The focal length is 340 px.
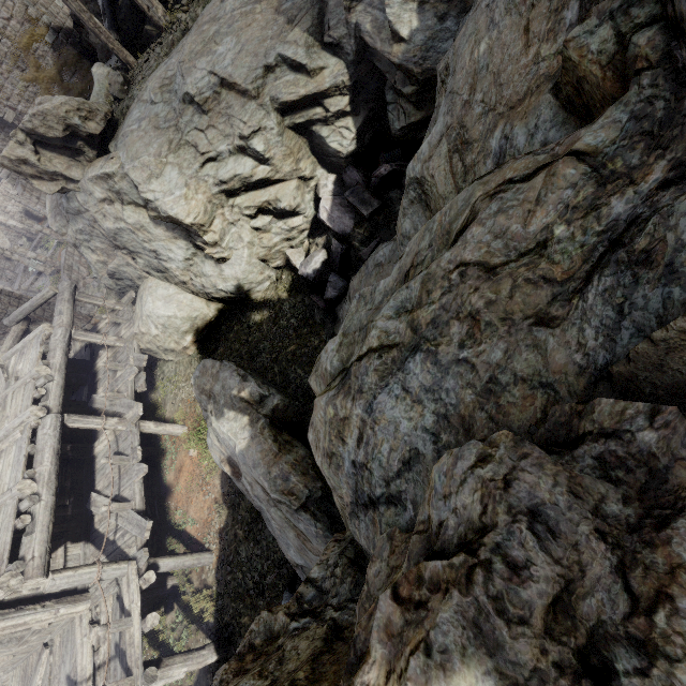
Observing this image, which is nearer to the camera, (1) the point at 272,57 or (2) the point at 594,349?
(2) the point at 594,349

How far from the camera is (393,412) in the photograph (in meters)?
2.49

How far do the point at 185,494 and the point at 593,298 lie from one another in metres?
14.0

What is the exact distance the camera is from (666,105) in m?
2.09

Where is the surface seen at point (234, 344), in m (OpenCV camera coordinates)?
(-4.20, 0.06, 13.23)

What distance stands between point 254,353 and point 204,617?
8.22 meters

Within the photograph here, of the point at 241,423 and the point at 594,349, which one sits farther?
the point at 241,423

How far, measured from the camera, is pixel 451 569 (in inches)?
46.5

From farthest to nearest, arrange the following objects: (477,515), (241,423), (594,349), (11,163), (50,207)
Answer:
1. (50,207)
2. (11,163)
3. (241,423)
4. (594,349)
5. (477,515)

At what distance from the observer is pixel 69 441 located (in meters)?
12.4

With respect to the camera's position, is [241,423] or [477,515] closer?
[477,515]

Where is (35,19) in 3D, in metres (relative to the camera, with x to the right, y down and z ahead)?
(-16.14, -16.99, 18.03)

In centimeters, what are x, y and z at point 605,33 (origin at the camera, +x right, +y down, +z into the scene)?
(193, -228, 253)

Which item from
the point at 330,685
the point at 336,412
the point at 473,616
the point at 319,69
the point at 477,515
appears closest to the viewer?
the point at 473,616

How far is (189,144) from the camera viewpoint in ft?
33.4

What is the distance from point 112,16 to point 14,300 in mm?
14158

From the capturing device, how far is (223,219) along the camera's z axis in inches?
438

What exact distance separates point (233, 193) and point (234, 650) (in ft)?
43.4

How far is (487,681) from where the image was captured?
1.01 metres

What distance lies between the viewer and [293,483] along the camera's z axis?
6457 mm

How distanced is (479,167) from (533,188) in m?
1.81

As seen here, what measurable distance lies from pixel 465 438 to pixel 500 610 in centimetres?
113

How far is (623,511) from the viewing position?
1110 mm
